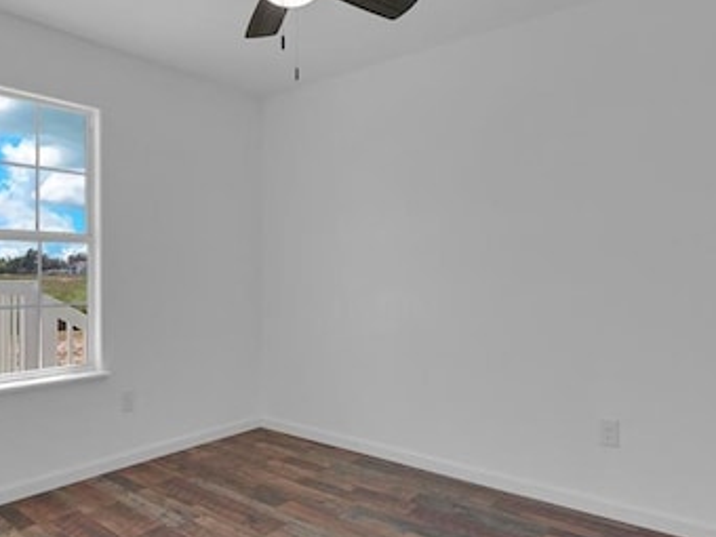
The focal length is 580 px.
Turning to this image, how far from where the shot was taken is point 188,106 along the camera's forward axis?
13.0ft

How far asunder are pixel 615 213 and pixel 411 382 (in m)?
1.55

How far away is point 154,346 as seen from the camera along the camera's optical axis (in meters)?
3.74

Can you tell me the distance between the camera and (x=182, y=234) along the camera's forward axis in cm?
392

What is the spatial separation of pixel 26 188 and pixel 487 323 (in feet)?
9.17

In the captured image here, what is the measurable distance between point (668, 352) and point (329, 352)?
210 centimetres

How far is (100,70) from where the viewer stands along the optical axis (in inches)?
134

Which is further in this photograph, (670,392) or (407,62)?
(407,62)

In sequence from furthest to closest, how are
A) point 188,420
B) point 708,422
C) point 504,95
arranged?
point 188,420 → point 504,95 → point 708,422

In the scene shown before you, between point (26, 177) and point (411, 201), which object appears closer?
point (26, 177)

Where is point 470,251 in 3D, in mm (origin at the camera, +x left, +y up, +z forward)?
(-646, 104, 3493)

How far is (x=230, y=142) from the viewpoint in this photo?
14.0 ft

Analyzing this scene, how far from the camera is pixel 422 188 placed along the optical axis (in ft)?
12.1

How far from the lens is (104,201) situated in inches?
135

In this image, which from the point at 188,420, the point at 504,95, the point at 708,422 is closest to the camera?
the point at 708,422

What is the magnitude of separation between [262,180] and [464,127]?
175cm

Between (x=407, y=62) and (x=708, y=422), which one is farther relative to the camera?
(x=407, y=62)

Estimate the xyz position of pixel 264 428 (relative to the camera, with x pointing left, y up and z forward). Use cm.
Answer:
(75, -124, 444)

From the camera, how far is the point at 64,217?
3.34 m

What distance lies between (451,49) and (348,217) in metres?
1.27

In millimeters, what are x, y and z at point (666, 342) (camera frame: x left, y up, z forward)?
(-1445, -347, 2907)

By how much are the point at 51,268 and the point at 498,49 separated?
2914 mm

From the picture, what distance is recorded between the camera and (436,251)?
11.9 ft
